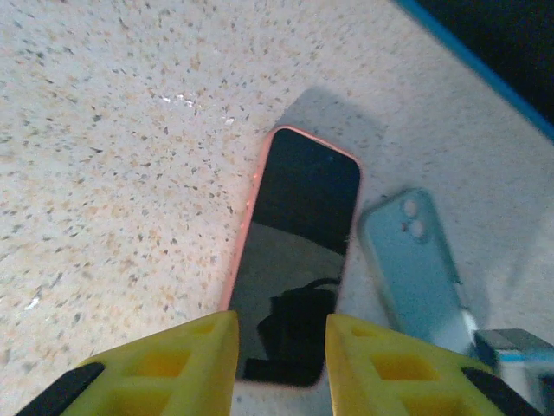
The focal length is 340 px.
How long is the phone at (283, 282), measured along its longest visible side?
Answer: Best guess, 148 mm.
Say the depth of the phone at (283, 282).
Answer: Approximately 196 mm.
